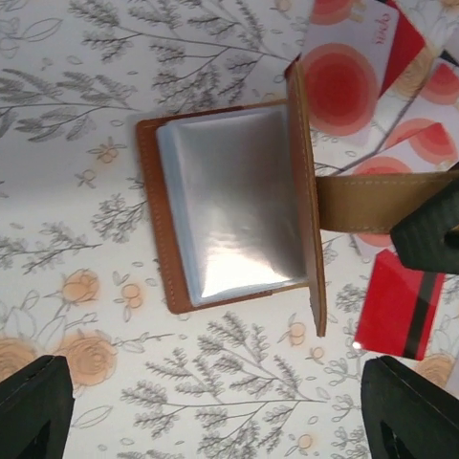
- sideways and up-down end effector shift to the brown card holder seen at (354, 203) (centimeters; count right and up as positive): (4.7, 1.9)
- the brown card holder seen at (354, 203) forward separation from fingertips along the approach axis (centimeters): 6.2
